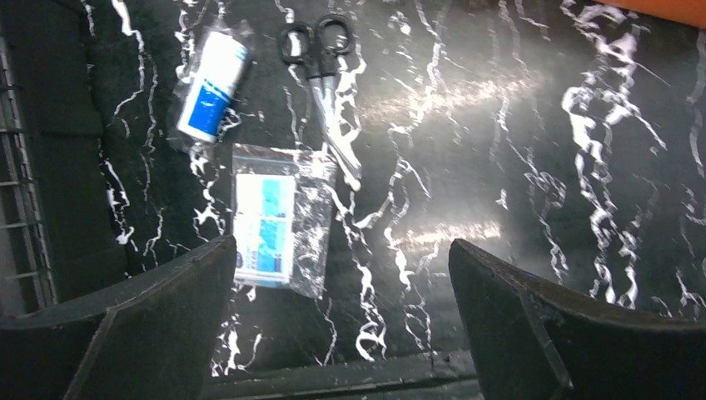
Input: From the camera's point of view, which is nearer: point (194, 227) or point (83, 236)?
Output: point (83, 236)
Input: camera to point (295, 193) distance pls
In cm, please.
Output: approx. 31.2 cm
Input: How far apart, point to point, are point (295, 193) and point (278, 212) (cm)?
Output: approx. 2.2 cm
Input: Depth of point (309, 134) from the viewer (cm)?
Output: approx. 30.8 cm
